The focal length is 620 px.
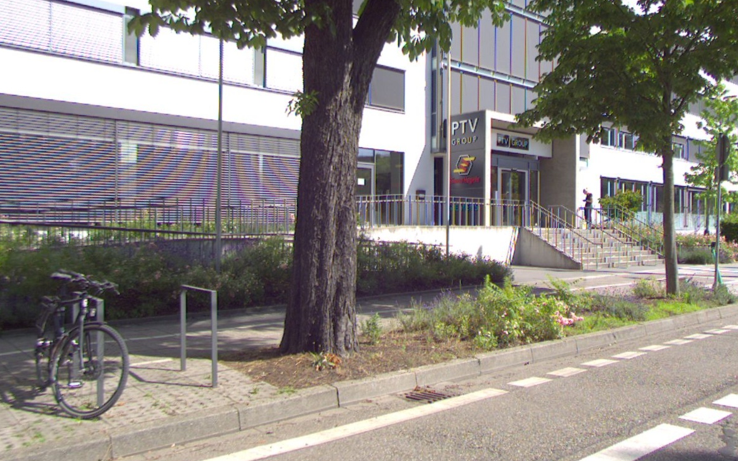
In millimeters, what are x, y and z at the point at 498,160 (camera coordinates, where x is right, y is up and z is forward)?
(5297, 2734, 25216)

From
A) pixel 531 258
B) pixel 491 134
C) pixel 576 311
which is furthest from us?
pixel 491 134

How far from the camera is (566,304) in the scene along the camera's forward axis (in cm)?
941

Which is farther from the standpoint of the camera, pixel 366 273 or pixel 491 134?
pixel 491 134

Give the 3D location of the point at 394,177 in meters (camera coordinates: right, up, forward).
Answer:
(1.00, 1.96, 23.60)

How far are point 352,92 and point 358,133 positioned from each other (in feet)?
4.63

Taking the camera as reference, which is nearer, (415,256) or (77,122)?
(415,256)

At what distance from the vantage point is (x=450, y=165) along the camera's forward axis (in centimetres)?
2357

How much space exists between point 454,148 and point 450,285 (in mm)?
10492

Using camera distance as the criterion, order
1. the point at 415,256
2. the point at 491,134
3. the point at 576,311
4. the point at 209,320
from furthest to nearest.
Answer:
the point at 491,134 > the point at 415,256 > the point at 576,311 > the point at 209,320

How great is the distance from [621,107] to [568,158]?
54.2 feet

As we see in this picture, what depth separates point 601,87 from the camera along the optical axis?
1197 centimetres

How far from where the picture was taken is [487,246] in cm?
2063

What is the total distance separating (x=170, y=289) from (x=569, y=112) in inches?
346

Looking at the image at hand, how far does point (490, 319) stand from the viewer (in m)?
7.77

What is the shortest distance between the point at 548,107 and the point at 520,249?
407 inches

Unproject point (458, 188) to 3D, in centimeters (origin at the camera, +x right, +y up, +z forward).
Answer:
(336, 150, 2329)

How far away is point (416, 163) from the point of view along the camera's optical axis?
2435cm

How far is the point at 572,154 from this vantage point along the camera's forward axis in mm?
26582

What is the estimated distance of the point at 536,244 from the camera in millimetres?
20753

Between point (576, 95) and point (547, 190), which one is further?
point (547, 190)

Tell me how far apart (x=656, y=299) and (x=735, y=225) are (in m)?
16.6

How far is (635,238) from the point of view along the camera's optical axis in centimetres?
2469
